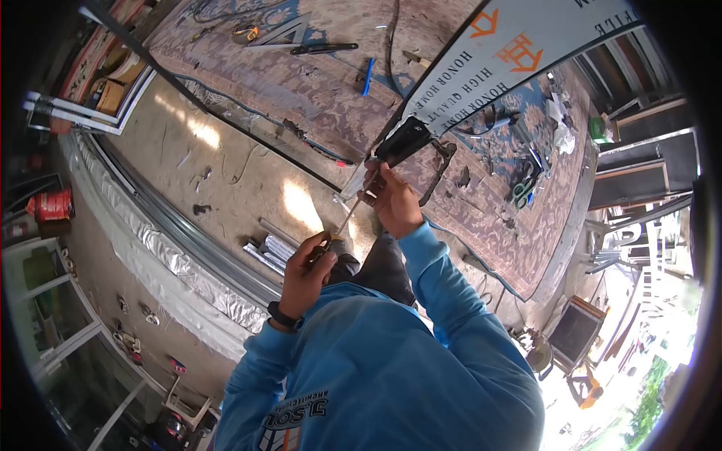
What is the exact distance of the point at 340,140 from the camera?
55.6cm

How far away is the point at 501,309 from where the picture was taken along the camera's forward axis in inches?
60.16

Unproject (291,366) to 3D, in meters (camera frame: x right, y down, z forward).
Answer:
(-0.124, 0.259, 0.378)

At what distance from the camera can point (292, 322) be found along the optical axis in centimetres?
35.9

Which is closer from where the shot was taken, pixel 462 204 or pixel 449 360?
pixel 449 360

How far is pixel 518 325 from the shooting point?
5.174 ft

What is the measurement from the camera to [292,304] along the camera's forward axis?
35.4 cm

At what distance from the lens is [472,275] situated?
4.899 ft

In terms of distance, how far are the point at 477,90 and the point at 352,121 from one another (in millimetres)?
461

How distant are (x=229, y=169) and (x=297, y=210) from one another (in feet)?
1.70

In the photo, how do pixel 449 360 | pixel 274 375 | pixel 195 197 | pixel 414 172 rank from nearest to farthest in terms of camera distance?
pixel 449 360, pixel 274 375, pixel 414 172, pixel 195 197

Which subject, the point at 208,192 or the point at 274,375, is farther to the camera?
the point at 208,192

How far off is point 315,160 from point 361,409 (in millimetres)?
1252

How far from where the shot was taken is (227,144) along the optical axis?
120.4 cm

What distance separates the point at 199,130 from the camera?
1.16 metres

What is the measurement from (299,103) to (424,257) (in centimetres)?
49.0

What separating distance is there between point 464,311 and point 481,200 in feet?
1.28

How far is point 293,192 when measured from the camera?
1292 millimetres

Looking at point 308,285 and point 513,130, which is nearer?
point 308,285

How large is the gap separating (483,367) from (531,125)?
839mm

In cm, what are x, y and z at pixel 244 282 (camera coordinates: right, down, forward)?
(-70.1, 31.7, 131.7)

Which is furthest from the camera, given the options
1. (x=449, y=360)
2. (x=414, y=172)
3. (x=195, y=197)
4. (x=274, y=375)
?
(x=195, y=197)

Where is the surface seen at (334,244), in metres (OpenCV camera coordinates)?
(-0.038, 0.021, 0.400)
